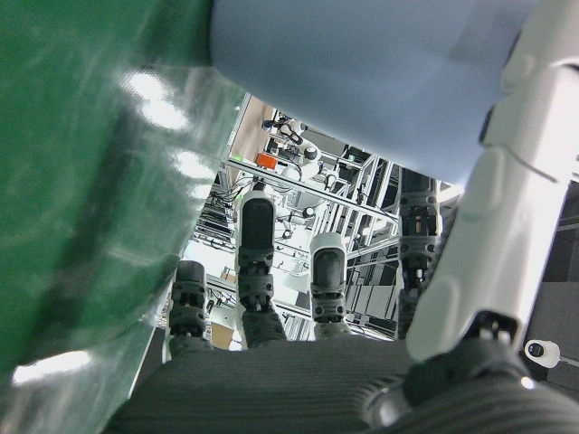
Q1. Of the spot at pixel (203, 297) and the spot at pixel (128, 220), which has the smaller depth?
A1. The spot at pixel (128, 220) is nearer.

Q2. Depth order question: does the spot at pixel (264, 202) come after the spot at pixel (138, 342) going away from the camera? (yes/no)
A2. Yes.

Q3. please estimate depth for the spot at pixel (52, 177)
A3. Depth: 8.8 centimeters.

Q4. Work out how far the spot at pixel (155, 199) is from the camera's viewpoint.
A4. Somewhere near 15.3 centimeters.

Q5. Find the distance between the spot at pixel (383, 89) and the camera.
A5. Looks like 15.3 centimeters.

